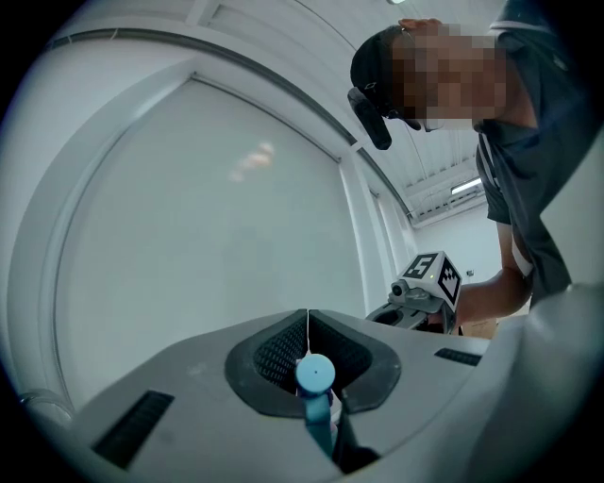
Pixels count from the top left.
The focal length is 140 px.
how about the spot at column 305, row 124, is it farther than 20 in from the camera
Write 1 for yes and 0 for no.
1

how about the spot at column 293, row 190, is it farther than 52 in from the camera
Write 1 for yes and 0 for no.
0

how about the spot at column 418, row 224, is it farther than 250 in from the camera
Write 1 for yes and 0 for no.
0

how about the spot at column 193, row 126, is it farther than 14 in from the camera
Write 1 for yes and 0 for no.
1

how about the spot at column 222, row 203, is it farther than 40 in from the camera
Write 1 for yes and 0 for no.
0

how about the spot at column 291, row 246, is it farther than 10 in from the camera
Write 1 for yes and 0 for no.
1

